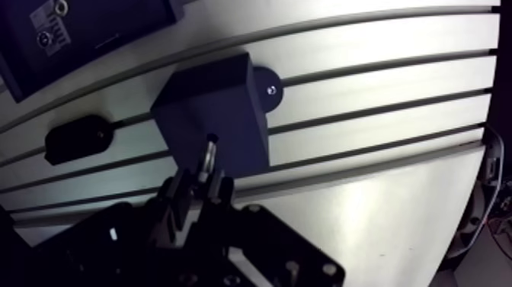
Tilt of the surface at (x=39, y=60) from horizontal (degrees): 3 degrees
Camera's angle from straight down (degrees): 33 degrees
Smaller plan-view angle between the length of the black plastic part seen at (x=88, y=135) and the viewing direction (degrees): 77 degrees
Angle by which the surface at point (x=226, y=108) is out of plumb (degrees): 88 degrees
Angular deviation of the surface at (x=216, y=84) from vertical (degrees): 3 degrees
